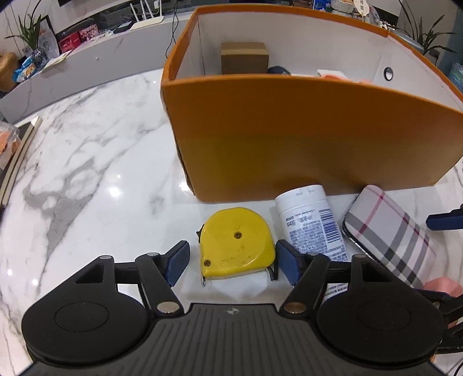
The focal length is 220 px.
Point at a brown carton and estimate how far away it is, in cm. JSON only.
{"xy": [244, 58], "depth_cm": 21.9}
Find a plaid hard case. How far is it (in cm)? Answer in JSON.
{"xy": [391, 234], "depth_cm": 13.8}
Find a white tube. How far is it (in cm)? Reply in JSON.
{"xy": [311, 221], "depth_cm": 14.4}
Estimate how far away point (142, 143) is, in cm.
22.5
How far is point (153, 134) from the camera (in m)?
0.232
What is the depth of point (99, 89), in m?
0.310
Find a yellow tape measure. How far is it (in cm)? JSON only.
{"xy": [236, 244], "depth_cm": 14.5}
